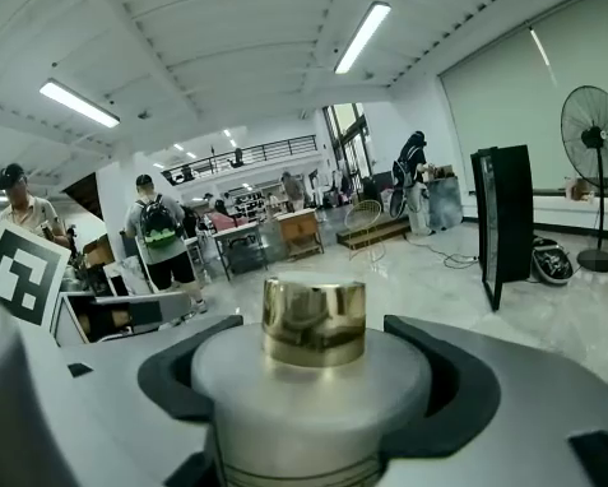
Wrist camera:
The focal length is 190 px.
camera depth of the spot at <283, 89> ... 255.4 centimeters
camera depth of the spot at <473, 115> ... 183.7 centimeters
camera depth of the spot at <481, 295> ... 108.9 centimeters
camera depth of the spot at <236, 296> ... 237.3 centimeters
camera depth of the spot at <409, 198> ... 248.1 centimeters
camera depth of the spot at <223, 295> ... 247.6 centimeters
